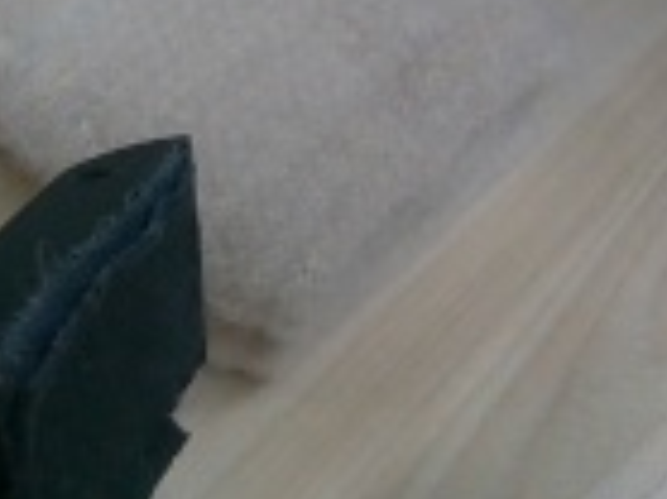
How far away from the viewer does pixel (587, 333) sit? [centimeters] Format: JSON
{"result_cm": 16.9}
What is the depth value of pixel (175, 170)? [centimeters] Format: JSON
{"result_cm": 9.3}
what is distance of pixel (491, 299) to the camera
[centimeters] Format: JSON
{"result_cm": 17.0}
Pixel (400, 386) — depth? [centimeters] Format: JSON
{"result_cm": 16.1}
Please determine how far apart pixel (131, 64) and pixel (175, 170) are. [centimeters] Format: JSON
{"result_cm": 6.5}
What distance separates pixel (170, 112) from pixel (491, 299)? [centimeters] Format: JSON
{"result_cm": 5.9}
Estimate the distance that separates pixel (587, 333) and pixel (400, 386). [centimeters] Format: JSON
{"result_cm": 3.3}
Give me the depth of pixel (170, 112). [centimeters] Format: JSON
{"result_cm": 15.0}
